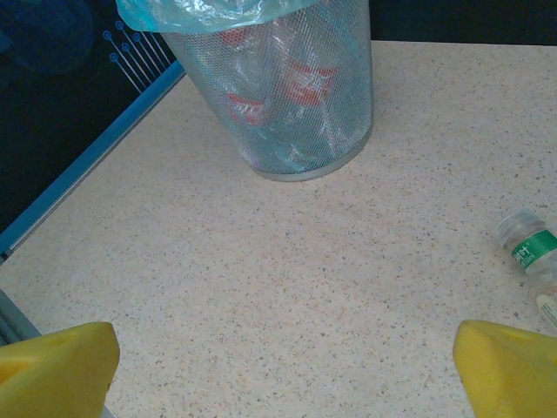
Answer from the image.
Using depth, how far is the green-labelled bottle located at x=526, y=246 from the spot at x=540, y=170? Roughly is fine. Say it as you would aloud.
fourteen centimetres
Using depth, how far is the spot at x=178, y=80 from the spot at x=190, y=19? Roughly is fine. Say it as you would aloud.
fifty-six centimetres
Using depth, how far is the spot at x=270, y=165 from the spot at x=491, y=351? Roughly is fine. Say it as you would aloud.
forty-one centimetres
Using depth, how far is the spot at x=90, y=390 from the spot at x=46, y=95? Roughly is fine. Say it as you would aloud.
seventy-six centimetres
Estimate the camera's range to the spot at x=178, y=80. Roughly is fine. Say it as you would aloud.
eighty centimetres
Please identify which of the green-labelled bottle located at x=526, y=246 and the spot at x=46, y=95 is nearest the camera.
the green-labelled bottle located at x=526, y=246
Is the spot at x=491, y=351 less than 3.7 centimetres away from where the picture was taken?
no
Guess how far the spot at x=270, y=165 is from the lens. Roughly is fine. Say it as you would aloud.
forty-seven centimetres
